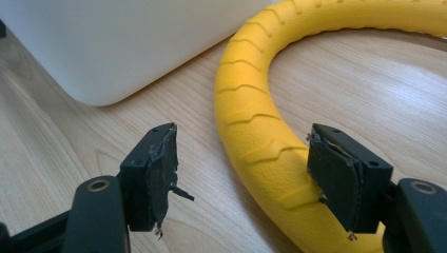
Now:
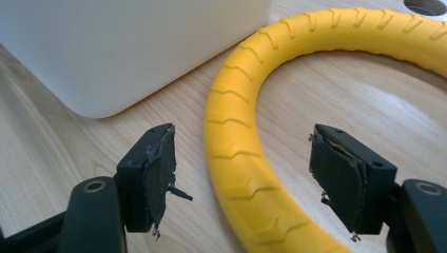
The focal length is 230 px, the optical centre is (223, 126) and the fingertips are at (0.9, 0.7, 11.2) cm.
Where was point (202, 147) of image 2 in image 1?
[214, 127]
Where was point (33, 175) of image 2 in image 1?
[31, 167]
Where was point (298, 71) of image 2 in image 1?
[307, 50]
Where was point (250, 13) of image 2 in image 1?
out of view
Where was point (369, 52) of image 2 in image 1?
[377, 28]
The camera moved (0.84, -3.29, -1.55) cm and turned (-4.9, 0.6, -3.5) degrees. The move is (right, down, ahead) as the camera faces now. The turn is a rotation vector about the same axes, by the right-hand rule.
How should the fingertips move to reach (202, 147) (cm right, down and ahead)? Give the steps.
In image 1: (214, 127)
Lens distortion: small
Without the rotation = (214, 127) rotated by (4.9, -0.6, 3.5) degrees = (212, 107)
Parallax in y = 107 - 147 = -40 px
Pixels from centre = 107 - 126 = -19 px
Depth = (focal length * move down - pixels from centre * move ahead) / parallax = (230 * (-3.29) - (-19) * (-1.55)) / (-40) = (-756.7 - 29.45) / (-40) = -786.15 / (-40) = 19.7 cm
Right of the camera = (x - centre x) * depth / focal length = (202 - 223) * 19.7 / 230 = -1.8 cm
Down from the camera = (y - centre y) * depth / focal length = (147 - 126) * 19.7 / 230 = 1.8 cm
From the fingertips = (right, down, depth) - fingertips = (-1.8, 1.8, 19.7) - (0.9, 0.7, 11.2) = (-2.7, 1.1, 8.5) cm
If I closed now, would that point be between the fingertips? no
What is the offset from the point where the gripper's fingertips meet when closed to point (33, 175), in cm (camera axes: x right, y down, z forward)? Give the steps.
In image 1: (31, 167)
Lens distortion: small
Without the rotation = (31, 167) rotated by (4.9, -0.6, 3.5) degrees = (27, 135)
Parallax in y = 135 - 175 = -40 px
Pixels from centre = 135 - 126 = 9 px
Depth = (focal length * move down - pixels from centre * move ahead) / parallax = (230 * (-3.29) - 9 * (-1.55)) / (-40) = (-756.7 - (-13.95)) / (-40) = -742.75 / (-40) = 18.6 cm
Right of the camera = (x - centre x) * depth / focal length = (33 - 223) * 18.6 / 230 = -15.4 cm
Down from the camera = (y - centre y) * depth / focal length = (175 - 126) * 18.6 / 230 = 4.0 cm
From the fingertips = (right, down, depth) - fingertips = (-15.4, 4.0, 18.6) - (0.9, 0.7, 11.2) = (-16.3, 3.3, 7.4) cm
If I closed now, would that point be between the fingertips? no
